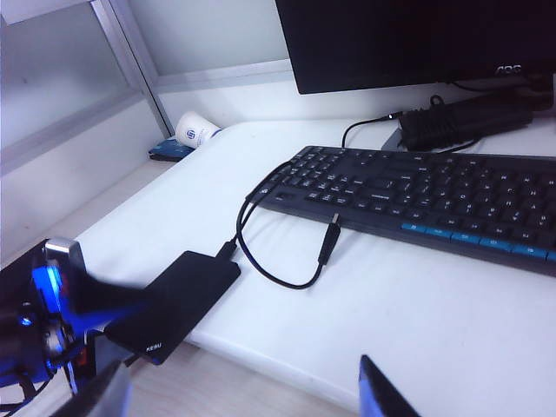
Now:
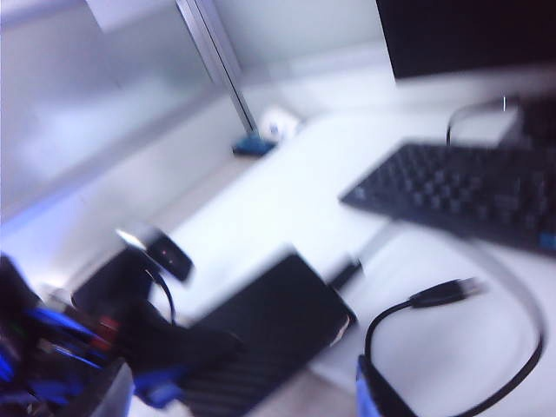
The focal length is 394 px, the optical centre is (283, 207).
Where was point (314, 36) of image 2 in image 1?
[229, 49]
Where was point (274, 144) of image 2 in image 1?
[191, 149]
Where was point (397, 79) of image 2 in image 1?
[300, 93]
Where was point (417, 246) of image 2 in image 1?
[310, 236]
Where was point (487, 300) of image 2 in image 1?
[360, 276]
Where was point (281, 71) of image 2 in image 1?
[198, 79]
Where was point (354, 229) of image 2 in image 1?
[258, 224]
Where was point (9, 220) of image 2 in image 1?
out of view
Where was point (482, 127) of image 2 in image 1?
[371, 138]
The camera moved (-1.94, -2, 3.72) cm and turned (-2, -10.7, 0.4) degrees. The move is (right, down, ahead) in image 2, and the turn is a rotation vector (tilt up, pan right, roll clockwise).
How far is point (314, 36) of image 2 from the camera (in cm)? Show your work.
Same point in image 1: (229, 49)
Lens distortion: small
Corrected for the turn = (229, 49) rotated by (2, 10.7, -0.4) degrees = (302, 34)
Disparity in x = 302 - 314 = -12 px
Pixels from centre = 302 - 283 = 19 px
Depth = (focal length × move right - pixels from centre × move ahead) / disparity = (394 × (-1.94) - 19 × 3.72) / (-12) = (-764.36 - 70.68) / (-12) = -835.04 / (-12) = 69.6 cm
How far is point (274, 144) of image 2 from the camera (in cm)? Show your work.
Same point in image 1: (191, 149)
Lens distortion: small
Corrected for the turn = (191, 149) rotated by (2, 10.7, -0.4) degrees = (265, 137)
Disparity in x = 265 - 274 = -9 px, too small to triangulate
Depth by eye ≈ 80.3 cm
